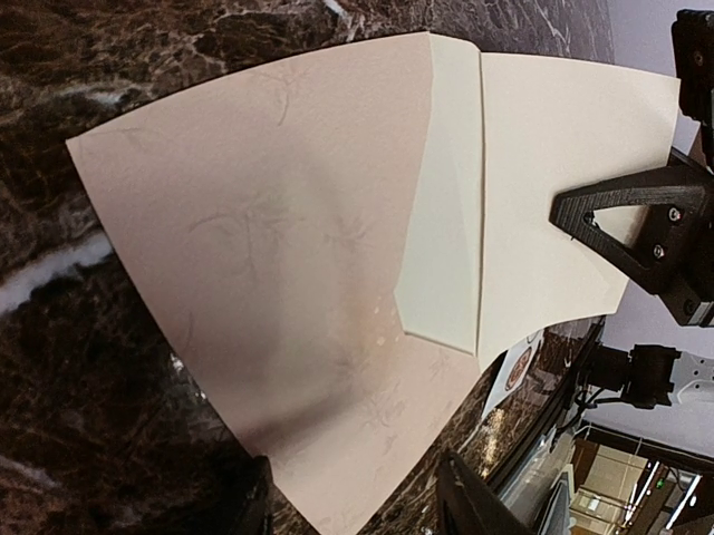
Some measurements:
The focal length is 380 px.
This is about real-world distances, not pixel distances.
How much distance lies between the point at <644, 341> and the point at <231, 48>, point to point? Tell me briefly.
The distance is about 0.820m.
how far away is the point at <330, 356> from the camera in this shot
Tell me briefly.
The point at <330, 356> sits about 0.105m away.
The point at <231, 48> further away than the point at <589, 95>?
Nope.
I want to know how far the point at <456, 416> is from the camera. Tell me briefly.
Somewhere near 0.174m.
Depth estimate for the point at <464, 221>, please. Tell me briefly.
0.145m.
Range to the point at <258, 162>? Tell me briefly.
It's roughly 0.079m from the lens.
